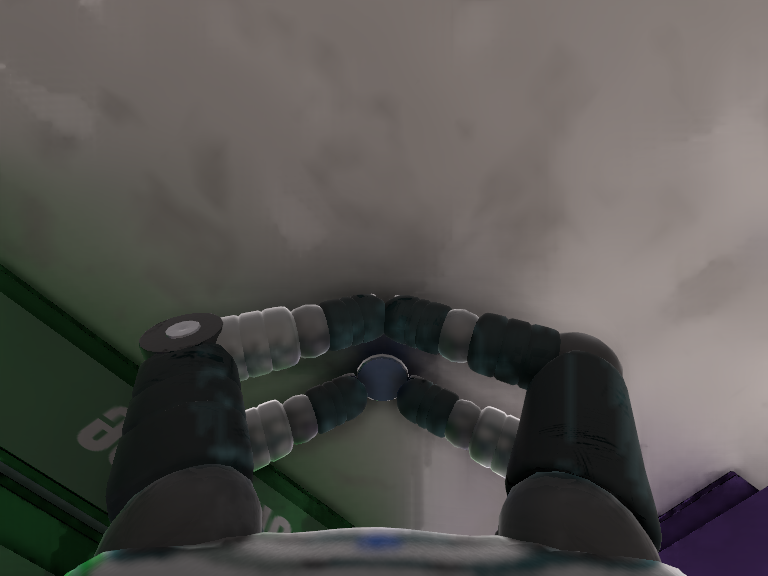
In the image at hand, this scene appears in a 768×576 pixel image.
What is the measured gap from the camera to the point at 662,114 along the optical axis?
0.10m

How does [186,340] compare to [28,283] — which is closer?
[186,340]

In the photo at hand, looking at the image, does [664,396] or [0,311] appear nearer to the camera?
[0,311]

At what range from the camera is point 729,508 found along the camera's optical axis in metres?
0.13

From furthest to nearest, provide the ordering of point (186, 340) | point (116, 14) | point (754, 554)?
point (754, 554)
point (116, 14)
point (186, 340)

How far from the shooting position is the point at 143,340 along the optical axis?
0.220 feet

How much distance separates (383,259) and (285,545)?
90 mm

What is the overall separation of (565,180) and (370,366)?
3.98 inches

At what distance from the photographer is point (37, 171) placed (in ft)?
0.35

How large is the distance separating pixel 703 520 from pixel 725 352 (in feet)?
0.26

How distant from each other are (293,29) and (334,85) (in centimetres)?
2.0

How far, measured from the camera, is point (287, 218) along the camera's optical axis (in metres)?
0.11

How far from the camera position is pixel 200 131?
0.333 ft

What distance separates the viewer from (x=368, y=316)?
0.09 meters

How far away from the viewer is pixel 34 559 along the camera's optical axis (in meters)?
0.07

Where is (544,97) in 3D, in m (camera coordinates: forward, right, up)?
(0.098, 0.054, 0.065)

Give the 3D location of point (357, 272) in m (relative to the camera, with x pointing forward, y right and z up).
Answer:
(0.114, -0.010, 0.006)

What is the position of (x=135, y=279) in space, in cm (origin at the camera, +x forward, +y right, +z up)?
(11.6, -10.0, 0.3)

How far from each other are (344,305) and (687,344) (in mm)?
144

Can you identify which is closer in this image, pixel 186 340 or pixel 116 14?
pixel 186 340

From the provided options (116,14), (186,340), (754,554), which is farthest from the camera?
(754,554)

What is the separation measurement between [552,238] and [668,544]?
0.518ft

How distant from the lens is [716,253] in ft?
0.36
